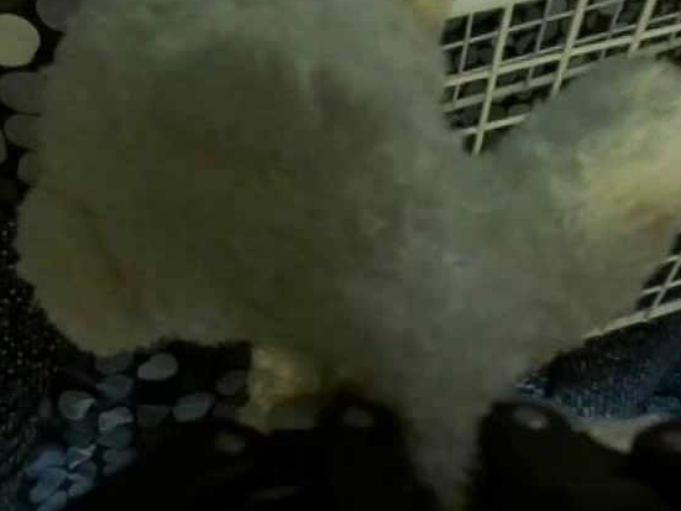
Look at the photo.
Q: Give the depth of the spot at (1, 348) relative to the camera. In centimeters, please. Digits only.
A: 69.2
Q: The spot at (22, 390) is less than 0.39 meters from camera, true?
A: no
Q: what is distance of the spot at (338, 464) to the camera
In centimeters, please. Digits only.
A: 11.3
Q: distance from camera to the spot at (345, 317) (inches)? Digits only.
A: 5.5
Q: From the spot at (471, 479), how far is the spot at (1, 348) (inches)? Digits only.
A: 24.7
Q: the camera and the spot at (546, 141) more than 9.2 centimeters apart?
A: yes
